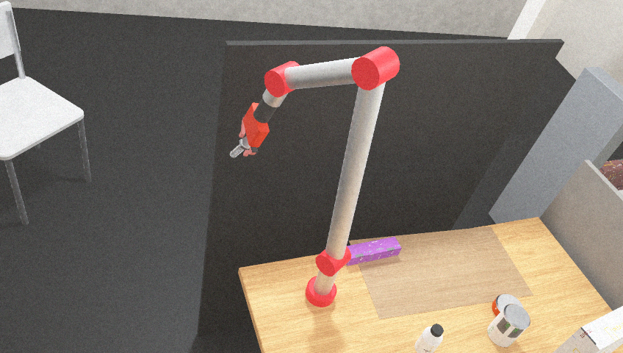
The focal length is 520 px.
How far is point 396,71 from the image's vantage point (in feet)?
3.199

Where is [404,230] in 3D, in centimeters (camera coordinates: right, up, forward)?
(39.3, -22.8, 221.0)

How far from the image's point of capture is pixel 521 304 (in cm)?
150.6

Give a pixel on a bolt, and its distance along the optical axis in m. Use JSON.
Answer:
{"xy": [240, 147], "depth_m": 1.336}

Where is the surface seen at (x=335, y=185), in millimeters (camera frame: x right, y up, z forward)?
(83, -32, 1825)

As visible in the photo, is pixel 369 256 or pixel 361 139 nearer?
pixel 361 139

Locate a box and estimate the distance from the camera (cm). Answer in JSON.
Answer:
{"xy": [373, 250], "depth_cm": 153.7}

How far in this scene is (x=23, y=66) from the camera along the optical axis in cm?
250.4

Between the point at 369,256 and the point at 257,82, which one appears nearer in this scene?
the point at 257,82

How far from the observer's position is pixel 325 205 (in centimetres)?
189.1

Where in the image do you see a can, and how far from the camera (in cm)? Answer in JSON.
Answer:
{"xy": [508, 325], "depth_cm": 137.2}

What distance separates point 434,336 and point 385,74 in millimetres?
713

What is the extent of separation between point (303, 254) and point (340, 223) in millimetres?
899

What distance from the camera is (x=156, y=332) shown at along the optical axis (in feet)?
7.404

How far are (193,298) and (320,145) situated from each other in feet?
3.781

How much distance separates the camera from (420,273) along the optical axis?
155.9cm

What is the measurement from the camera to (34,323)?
7.147 feet

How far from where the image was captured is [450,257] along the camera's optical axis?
1.629m

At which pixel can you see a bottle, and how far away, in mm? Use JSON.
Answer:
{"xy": [430, 339], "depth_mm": 1317}

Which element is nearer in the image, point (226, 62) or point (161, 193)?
point (226, 62)

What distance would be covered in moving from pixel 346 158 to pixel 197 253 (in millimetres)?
1669
